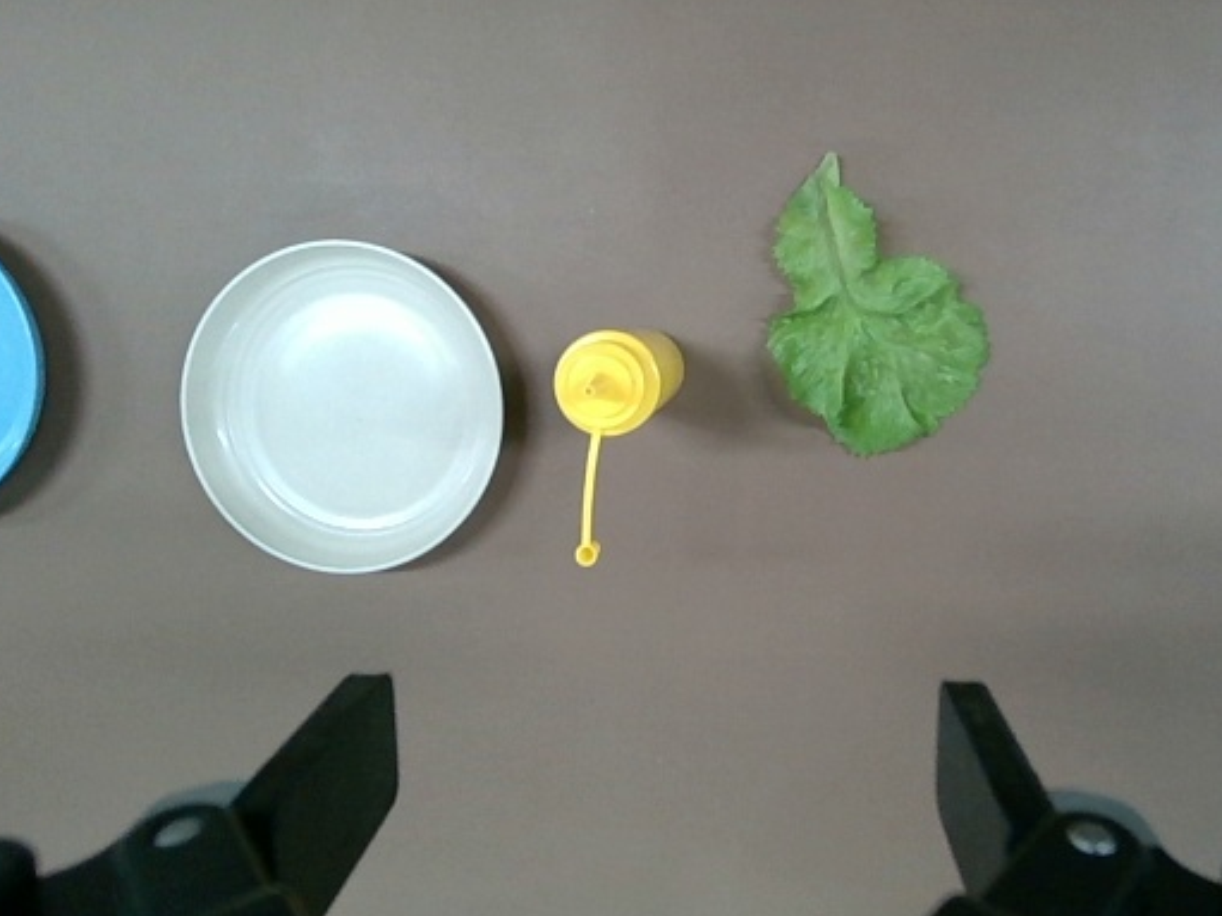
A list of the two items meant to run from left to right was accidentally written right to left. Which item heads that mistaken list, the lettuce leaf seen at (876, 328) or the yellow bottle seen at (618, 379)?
the lettuce leaf

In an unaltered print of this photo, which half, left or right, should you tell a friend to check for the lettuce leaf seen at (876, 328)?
right

